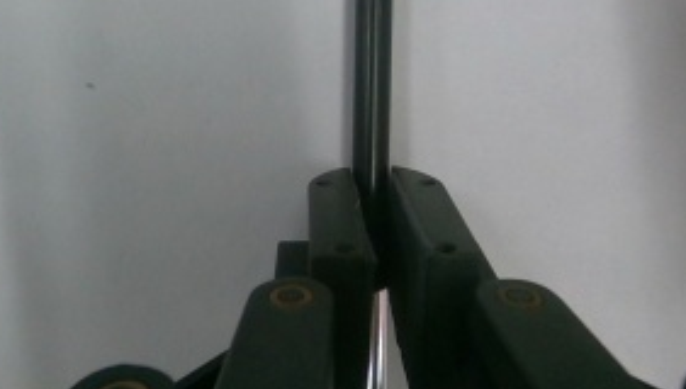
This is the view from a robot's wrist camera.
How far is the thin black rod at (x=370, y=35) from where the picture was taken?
11.0 cm

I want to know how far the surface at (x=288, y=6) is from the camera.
11.1 cm

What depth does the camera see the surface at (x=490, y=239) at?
11.5 cm

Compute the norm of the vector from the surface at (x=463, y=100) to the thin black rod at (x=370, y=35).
2.4 cm

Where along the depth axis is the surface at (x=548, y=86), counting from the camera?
11.4 cm

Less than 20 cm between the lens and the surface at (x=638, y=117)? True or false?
True

